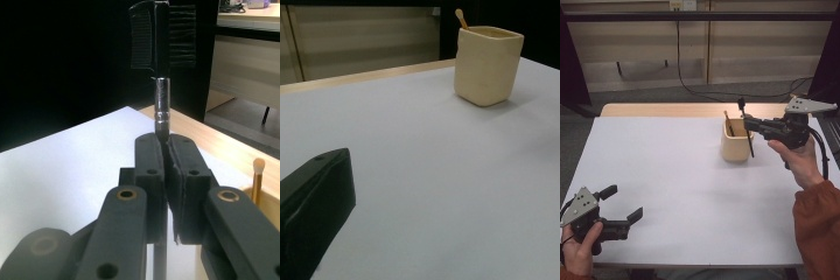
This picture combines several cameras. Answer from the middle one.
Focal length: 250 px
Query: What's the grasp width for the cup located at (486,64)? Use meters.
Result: around 0.10 meters
